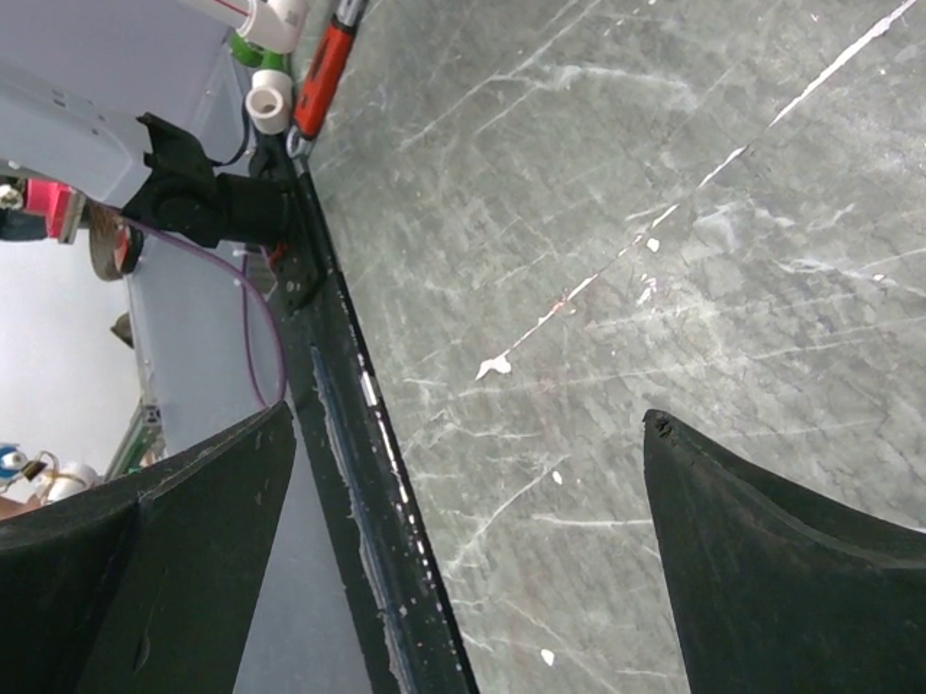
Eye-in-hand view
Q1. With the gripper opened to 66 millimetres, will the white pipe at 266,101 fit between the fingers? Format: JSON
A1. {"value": true}

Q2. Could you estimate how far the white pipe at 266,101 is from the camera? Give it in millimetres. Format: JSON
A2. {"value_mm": 596}

